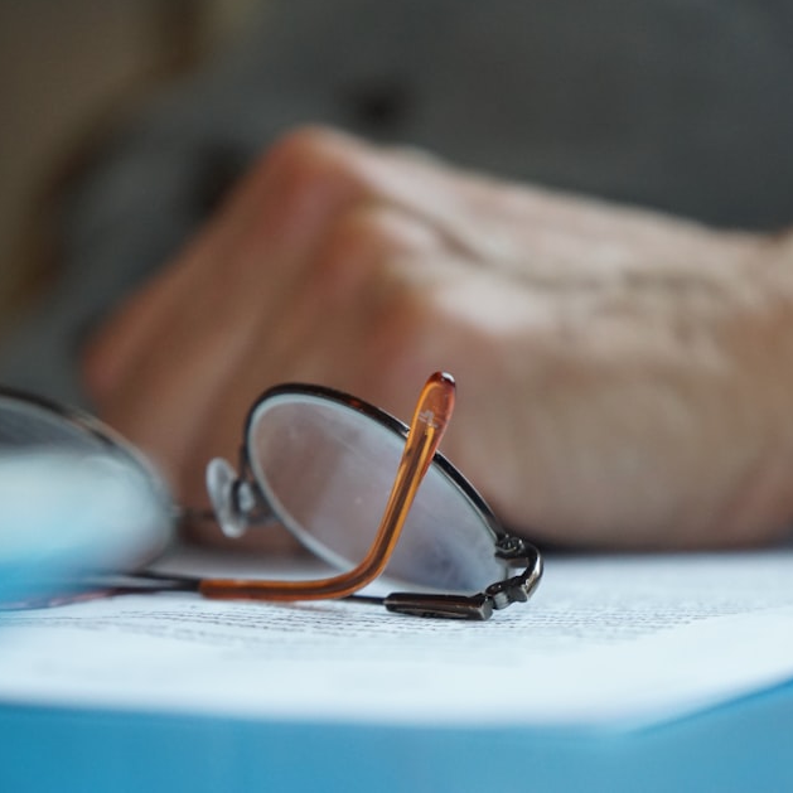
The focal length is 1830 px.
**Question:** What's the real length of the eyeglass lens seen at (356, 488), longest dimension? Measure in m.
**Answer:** 0.045 m.

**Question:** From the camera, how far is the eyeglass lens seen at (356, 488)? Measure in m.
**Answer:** 0.279 m.

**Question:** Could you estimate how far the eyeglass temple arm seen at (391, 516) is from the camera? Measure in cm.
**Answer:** 25.9 cm.

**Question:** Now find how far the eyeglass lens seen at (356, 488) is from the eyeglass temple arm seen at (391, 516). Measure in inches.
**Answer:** 0.9 in.

